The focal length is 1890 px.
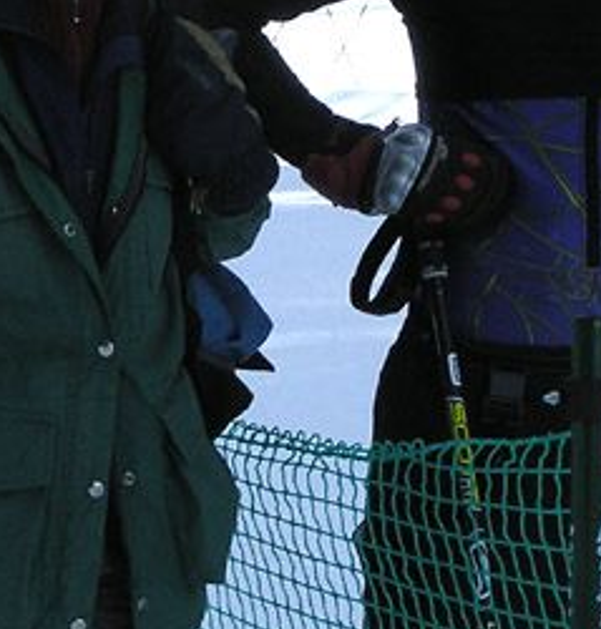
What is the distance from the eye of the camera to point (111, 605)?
241cm

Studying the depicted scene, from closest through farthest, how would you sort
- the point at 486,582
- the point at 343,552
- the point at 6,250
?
the point at 6,250
the point at 486,582
the point at 343,552

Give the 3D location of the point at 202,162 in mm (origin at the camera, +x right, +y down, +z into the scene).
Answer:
(-122, -189, 2344)

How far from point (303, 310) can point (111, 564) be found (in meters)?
6.72

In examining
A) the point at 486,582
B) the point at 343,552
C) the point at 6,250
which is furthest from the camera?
the point at 343,552

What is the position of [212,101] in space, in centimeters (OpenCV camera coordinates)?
(-11, -26, 234)

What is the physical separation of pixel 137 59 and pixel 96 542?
60 centimetres

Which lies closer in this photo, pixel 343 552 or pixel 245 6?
pixel 245 6

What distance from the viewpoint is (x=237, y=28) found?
114 inches

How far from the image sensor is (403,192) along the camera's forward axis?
275cm

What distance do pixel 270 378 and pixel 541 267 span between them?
16.1 ft

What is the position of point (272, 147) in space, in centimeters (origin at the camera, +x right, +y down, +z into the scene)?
(-4, -25, 286)

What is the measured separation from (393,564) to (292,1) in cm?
87

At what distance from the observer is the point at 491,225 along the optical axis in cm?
284

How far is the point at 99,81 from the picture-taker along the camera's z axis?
7.57ft

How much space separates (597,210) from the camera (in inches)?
111

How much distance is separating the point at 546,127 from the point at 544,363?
355mm

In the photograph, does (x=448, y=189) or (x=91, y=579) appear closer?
(x=91, y=579)

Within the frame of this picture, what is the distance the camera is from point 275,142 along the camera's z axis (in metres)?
2.94

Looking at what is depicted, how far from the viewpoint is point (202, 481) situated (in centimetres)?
243

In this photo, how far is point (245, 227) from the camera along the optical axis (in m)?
2.50

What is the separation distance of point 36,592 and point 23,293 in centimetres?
37

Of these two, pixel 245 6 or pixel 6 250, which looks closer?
pixel 6 250
